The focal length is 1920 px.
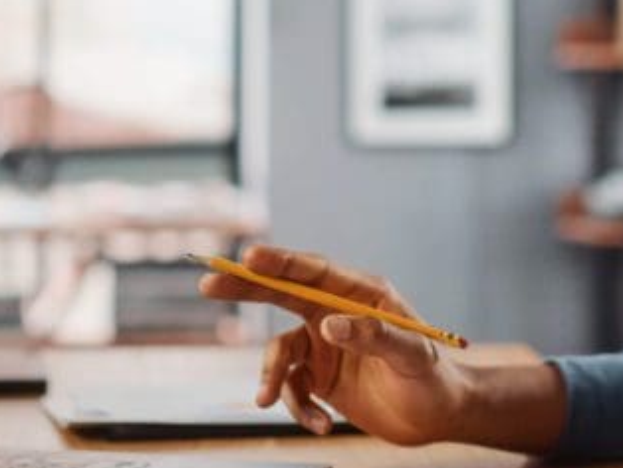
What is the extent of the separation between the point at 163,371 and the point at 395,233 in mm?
3128

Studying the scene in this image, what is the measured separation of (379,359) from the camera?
1.52 meters

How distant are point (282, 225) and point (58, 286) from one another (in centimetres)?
83

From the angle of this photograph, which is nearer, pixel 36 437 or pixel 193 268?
pixel 36 437

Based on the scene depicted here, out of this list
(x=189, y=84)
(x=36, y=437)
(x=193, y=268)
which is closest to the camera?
(x=36, y=437)

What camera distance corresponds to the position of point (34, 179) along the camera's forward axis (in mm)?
5700

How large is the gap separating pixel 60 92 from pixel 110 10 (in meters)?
0.30

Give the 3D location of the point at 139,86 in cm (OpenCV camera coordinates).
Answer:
(-52, -45, 588)

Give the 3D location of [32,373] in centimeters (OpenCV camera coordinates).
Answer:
(-28, 14, 193)

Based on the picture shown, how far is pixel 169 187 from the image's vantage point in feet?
18.3

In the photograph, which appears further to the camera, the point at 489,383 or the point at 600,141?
the point at 600,141

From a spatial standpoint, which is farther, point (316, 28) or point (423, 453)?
point (316, 28)

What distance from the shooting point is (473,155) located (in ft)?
17.1

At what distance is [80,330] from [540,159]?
4.72 feet

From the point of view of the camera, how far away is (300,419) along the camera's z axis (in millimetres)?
1577

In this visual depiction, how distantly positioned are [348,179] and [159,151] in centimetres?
97

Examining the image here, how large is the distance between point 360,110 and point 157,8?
95 centimetres

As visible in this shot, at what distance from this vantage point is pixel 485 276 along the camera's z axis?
5216 mm

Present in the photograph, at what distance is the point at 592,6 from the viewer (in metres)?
5.17

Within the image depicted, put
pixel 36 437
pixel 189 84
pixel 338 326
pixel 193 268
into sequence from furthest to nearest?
pixel 189 84, pixel 193 268, pixel 36 437, pixel 338 326

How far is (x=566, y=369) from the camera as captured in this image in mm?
1565

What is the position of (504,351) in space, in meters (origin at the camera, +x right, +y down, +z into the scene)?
(0.22, 0.13, 2.13)

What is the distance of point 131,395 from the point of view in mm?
1804
